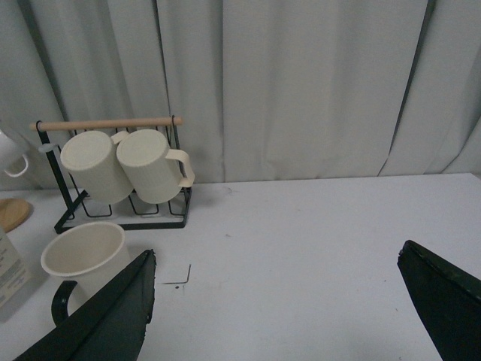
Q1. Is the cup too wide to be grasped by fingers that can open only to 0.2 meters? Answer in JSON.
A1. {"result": false}

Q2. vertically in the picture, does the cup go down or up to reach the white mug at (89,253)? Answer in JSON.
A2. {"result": "down"}

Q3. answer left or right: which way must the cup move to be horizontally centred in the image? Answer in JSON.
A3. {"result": "right"}

